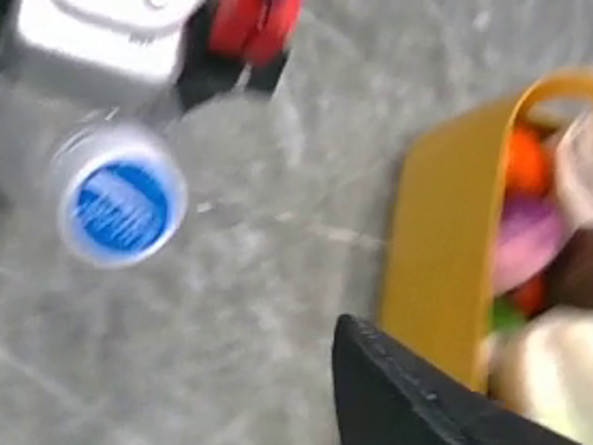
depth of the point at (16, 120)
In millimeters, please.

232 mm

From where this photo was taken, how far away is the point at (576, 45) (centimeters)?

67.6 cm

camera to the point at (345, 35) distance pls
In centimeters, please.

57.2 cm

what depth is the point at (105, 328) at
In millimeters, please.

478 mm

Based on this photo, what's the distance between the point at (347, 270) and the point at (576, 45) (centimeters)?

26.7 cm

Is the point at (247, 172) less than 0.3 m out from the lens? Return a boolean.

false

